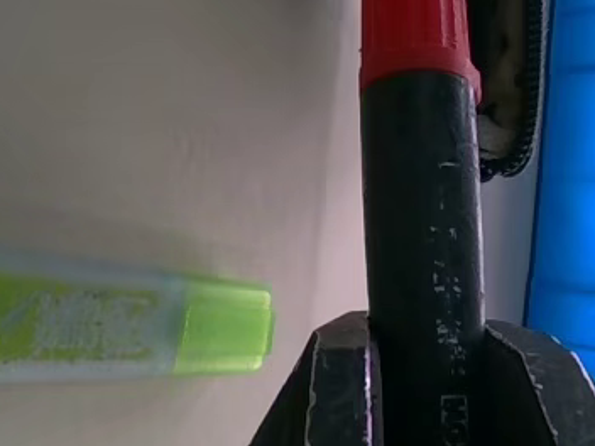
**Give an estimate of the distance between the red marker near (x=423, y=195) and the point at (x=208, y=105). A rough figure will do. Don't use digits.**
four inches

**Depth to the point at (x=0, y=32), please. A rough figure will do. Don't use digits.**
five inches

**What's the camera depth reading for the point at (x=213, y=404)? A rough figure will do. Don't use digits.**
seven inches

**Depth of the point at (x=594, y=242) minus depth of the red marker near (x=423, y=195)? A rough figure will do. Don't use digits.**
thirteen inches

**What's the distance from my viewpoint to the point at (x=526, y=124)? A rough figure will do. Don't use digits.**
five inches

**the point at (x=97, y=375) vs the point at (x=208, y=105), which is further away**
the point at (x=208, y=105)

